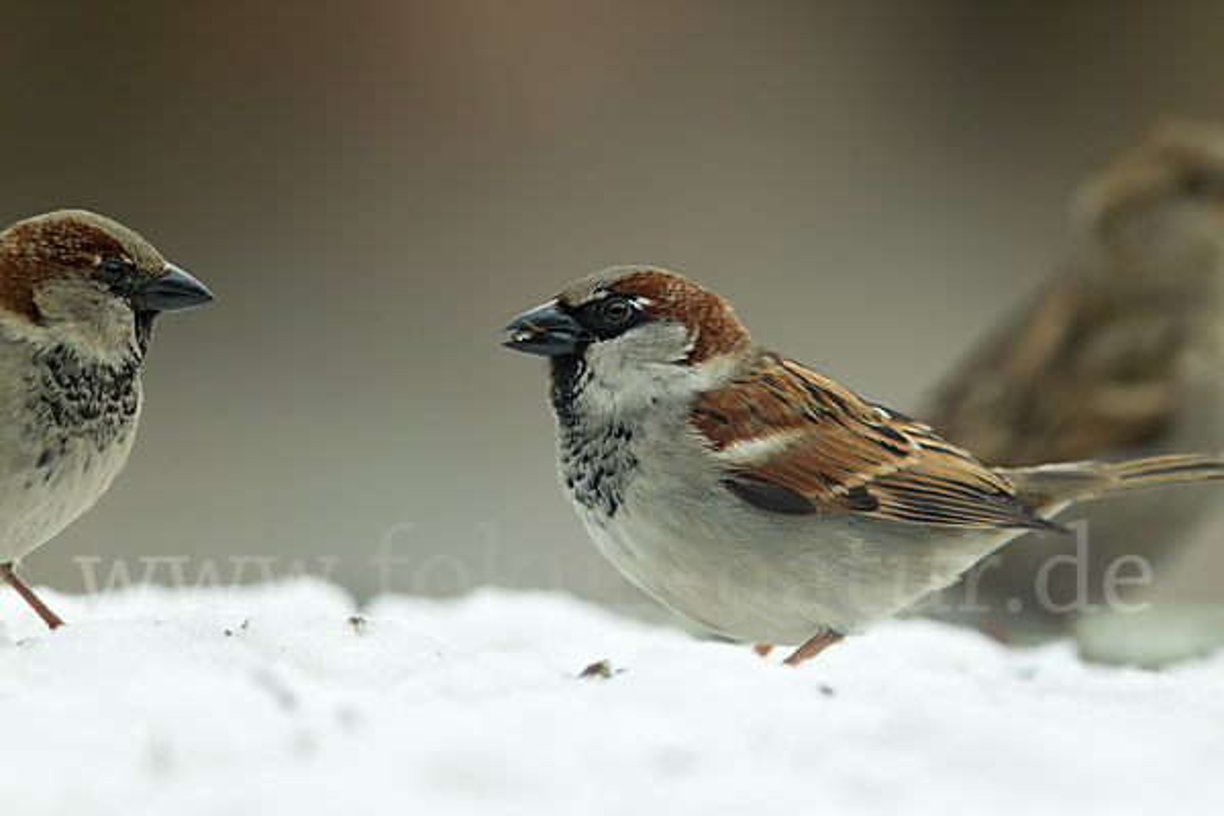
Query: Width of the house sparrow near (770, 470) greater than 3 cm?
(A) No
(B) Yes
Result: (B)
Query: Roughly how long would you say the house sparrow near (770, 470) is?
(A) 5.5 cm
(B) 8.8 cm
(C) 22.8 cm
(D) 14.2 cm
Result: (D)
